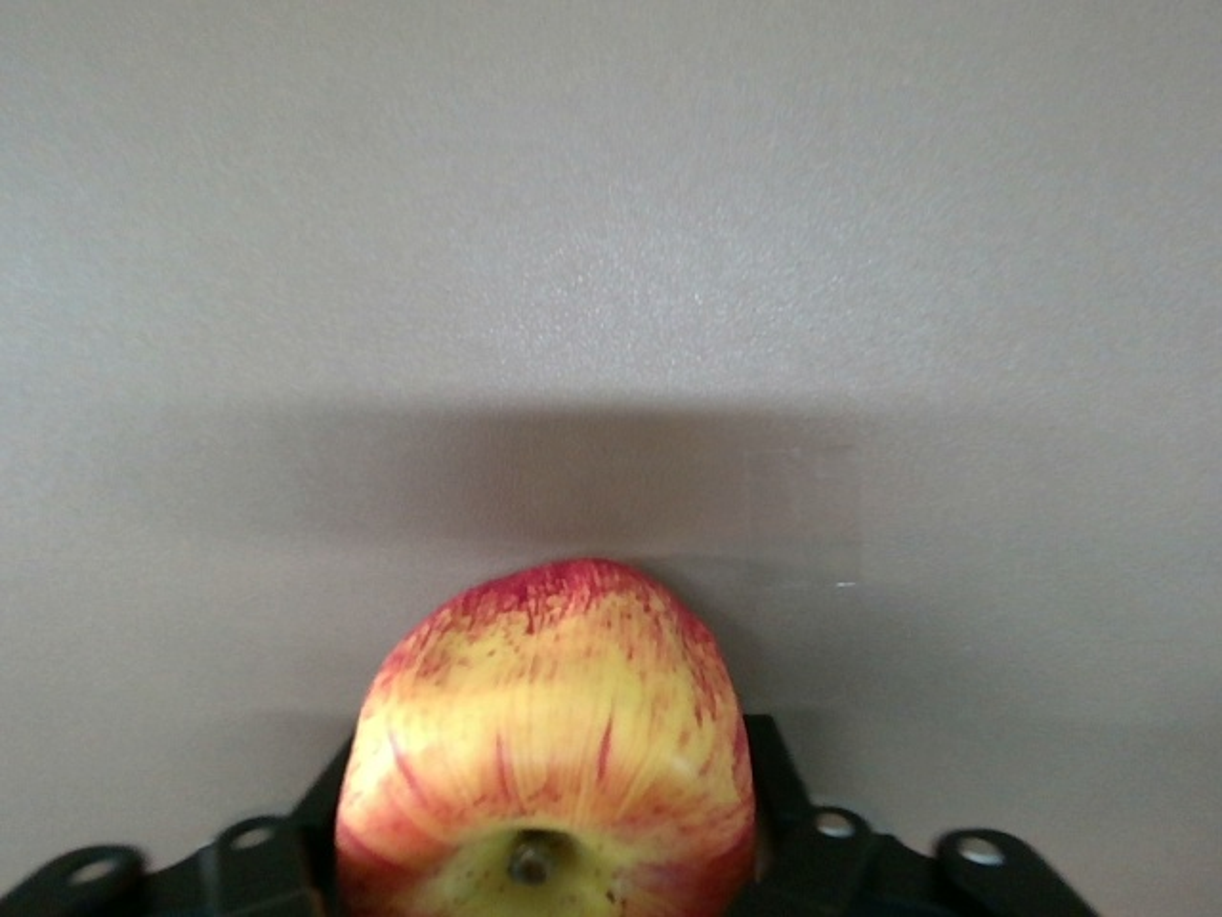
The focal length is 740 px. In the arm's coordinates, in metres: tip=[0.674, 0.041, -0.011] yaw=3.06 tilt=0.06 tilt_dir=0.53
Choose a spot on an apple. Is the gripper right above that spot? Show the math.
Apple: at (548, 765)
Where the gripper would land: (570, 746)
Gap right in the picture ≈ 0.004 m
Gap up in the picture ≈ 0.028 m, ignoring height (the point only appears below the landing spot because of the viewpoint)
Picture right, in the arm's axes = (cos(yaw), sin(yaw)) = (cos(3.06), sin(3.06)) = (-0.997, 0.082)
Picture up, in the arm's axes = (-sin(yaw), cos(yaw)) = (-0.082, -0.997)
Move = gap right × picture right + gap up × picture up = 0.004 × (-0.997, 0.082) + 0.028 × (-0.082, -0.997) = (-0.006, -0.028) m
New position = tip + move = (0.674, 0.041) + (-0.006, -0.028) = (0.668, 0.013) m
Distance to move = √((-0.006)² + (-0.028)²) = 0.029 m
Lined up (within 0.02 m)? 0.029 ≥ 0.02, so no
